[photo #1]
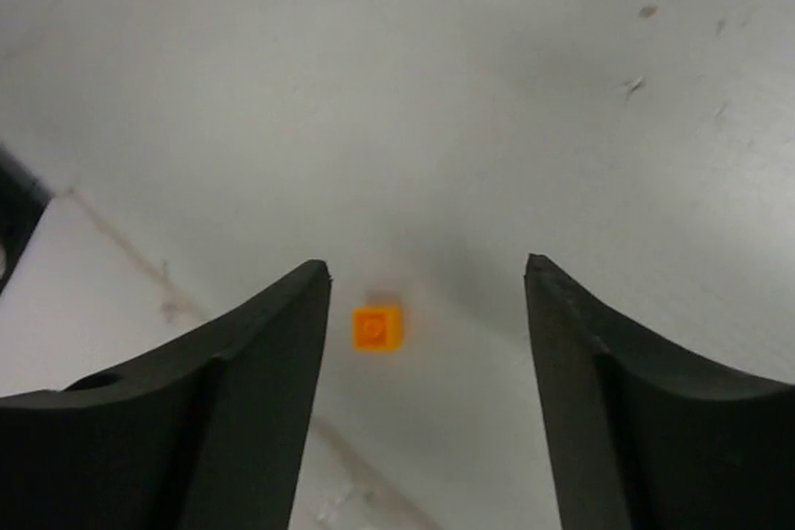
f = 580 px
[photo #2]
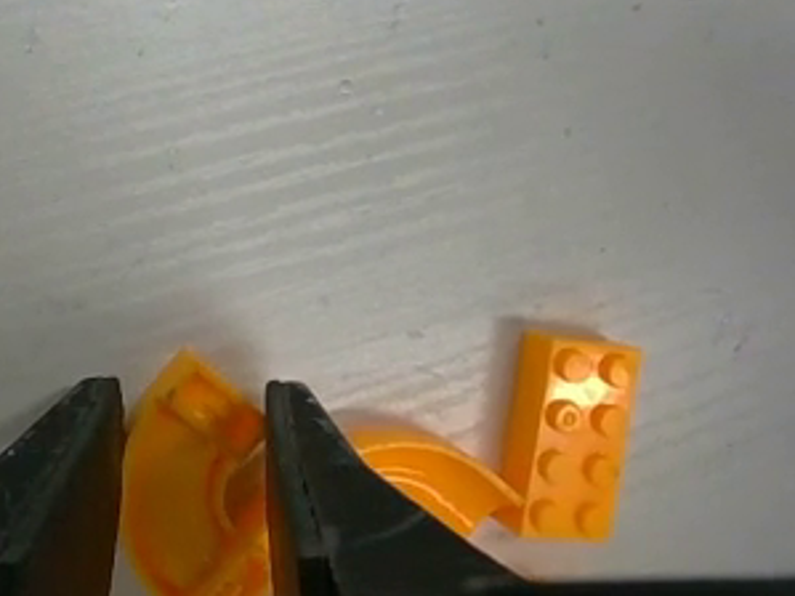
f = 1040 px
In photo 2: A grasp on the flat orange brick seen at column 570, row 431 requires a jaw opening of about 0.7 inches.
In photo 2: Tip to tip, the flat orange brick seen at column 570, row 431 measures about 1.2 inches.
